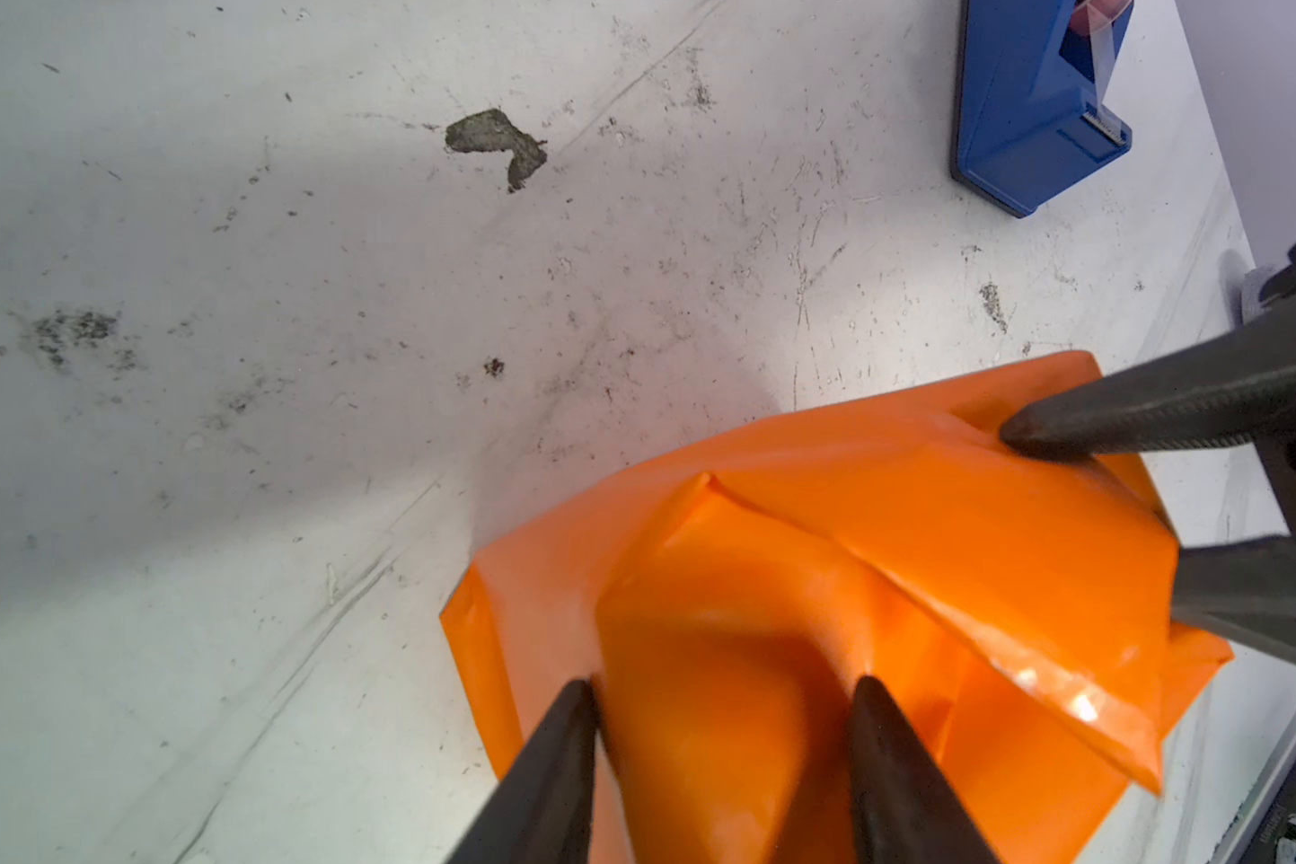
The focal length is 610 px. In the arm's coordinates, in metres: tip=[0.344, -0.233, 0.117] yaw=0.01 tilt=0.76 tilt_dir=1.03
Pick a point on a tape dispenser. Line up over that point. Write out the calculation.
Tape dispenser: pixel (1035, 45)
Spot straight below the gripper: (719, 723)
Offset right in the image ≈ 0.215 m
Offset up in the image ≈ 0.230 m
Image right, in the arm's axes = (cos(yaw), sin(yaw)) = (cos(0.01), sin(0.01)) = (1.000, 0.010)
Image up, in the arm's axes = (-sin(yaw), cos(yaw)) = (-0.010, 1.000)
Move = offset right * image right + offset up * image up = 0.215 * (1.000, 0.010) + 0.230 * (-0.010, 1.000) = (0.213, 0.232) m
New position = tip + move = (0.344, -0.233) + (0.213, 0.232) = (0.557, -0.001) m
Distance to move = sqrt(0.213^2 + 0.232^2) = 0.315 m
Already lined up (within 0.02 m)? 0.315 >= 0.02, so no
